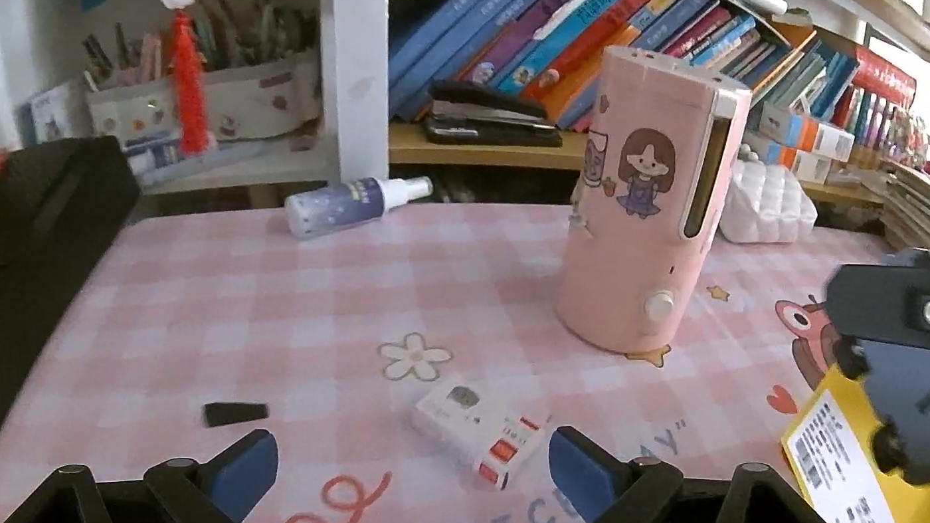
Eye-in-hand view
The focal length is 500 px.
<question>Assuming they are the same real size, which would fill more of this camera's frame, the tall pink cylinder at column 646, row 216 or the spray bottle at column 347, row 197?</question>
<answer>The tall pink cylinder</answer>
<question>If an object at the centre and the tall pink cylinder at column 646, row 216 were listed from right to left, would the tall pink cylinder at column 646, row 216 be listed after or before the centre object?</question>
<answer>Before</answer>
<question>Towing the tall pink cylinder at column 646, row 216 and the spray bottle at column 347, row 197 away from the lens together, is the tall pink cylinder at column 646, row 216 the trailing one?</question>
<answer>Yes</answer>
